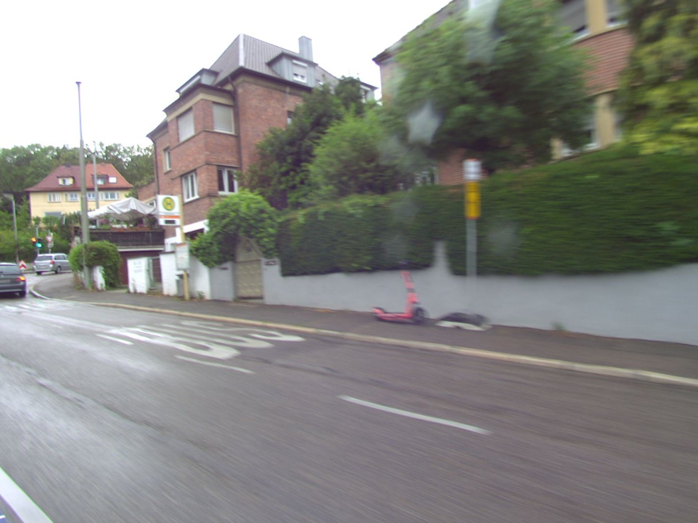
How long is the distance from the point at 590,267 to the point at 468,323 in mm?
2112

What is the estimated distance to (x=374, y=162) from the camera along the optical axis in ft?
36.9

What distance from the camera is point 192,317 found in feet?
36.4

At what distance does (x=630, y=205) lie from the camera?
712 cm

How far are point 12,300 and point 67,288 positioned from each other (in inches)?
149

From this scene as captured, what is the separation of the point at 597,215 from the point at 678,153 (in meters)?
1.30

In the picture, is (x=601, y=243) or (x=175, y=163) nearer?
(x=601, y=243)

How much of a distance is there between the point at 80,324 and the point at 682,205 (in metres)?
11.9

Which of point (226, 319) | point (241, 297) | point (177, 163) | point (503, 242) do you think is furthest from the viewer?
point (177, 163)

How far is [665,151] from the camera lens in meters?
7.01

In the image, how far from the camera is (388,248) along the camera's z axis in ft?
31.8

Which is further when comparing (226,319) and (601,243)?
(226,319)

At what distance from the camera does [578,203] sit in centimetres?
756

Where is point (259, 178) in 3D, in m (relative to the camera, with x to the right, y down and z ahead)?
(-4.11, -3.69, 20.00)

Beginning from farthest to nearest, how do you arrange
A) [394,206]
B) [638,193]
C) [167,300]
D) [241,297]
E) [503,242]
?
[167,300], [241,297], [394,206], [503,242], [638,193]

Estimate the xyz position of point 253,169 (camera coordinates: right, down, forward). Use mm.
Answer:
(-4258, -3986, 19433)

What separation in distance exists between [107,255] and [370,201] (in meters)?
14.9

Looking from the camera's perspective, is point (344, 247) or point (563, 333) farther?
point (344, 247)

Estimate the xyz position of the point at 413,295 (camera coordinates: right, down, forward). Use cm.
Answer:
(123, 64, 872)

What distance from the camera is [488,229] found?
838cm

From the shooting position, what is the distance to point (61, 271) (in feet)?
115

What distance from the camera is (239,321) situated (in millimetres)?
9951

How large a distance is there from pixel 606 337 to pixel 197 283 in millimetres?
11190
